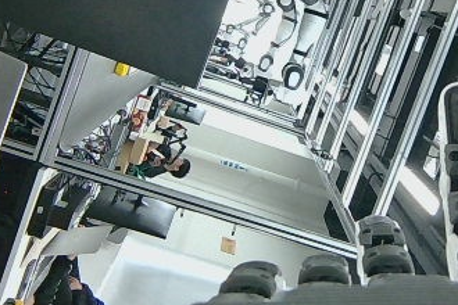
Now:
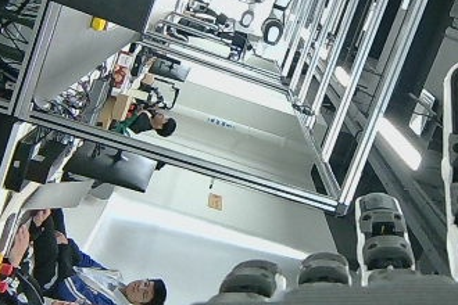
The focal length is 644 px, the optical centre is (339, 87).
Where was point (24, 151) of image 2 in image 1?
[47, 197]
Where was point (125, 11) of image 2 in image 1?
[179, 66]
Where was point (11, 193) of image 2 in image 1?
[33, 239]
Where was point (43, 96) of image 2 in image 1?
[67, 141]
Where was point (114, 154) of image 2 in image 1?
[135, 199]
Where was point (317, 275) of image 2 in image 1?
on the gripper
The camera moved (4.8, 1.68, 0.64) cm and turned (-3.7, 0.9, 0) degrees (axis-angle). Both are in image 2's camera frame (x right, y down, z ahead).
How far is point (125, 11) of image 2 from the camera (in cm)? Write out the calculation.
Match in image 1: (179, 66)
Lens distortion: small
With the camera's turn undone = (179, 66) rotated by (3.7, -0.9, 0) degrees = (168, 24)
Shift in x = 168 - 125 = 43 px
Pixels from centre = 168 - 339 = -171 px
Depth = (focal length × move right - pixels from centre × move ahead) / shift = (644 × 4.8 - (-171) × 0.64) / 43 = (3091.2 - (-109.44)) / 43 = 3200.64 / 43 = 74.4 cm
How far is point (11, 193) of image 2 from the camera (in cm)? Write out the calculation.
Match in image 1: (33, 239)
Lens distortion: small
With the camera's turn undone = (33, 239) rotated by (3.7, -0.9, 0) degrees = (25, 197)
Shift in x = 25 - 11 = 14 px
Pixels from centre = 25 - 339 = -314 px
Depth = (focal length × move right - pixels from centre × move ahead) / shift = (644 × 4.8 - (-314) × 0.64) / 14 = (3091.2 - (-200.96)) / 14 = 3292.16 / 14 = 235.2 cm
